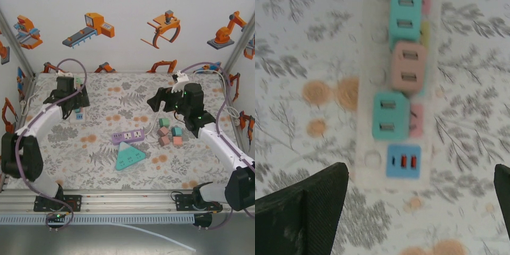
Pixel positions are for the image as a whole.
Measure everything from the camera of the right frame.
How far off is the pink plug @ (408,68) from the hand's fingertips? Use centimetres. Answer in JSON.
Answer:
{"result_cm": 9}
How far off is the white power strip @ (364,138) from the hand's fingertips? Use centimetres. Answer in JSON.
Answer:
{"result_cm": 11}
